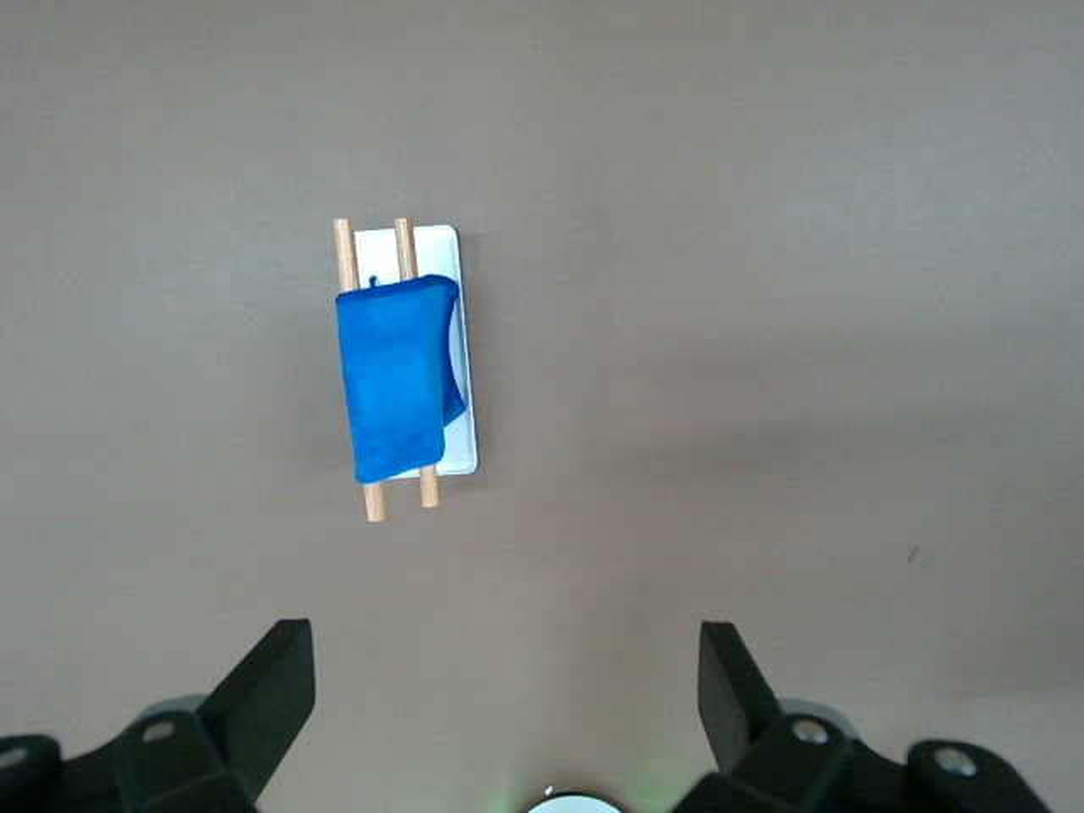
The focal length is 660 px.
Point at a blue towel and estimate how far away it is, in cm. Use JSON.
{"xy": [403, 397], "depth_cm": 52.8}
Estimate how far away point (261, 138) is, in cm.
61.1
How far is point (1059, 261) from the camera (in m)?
0.635
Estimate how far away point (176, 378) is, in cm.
64.6
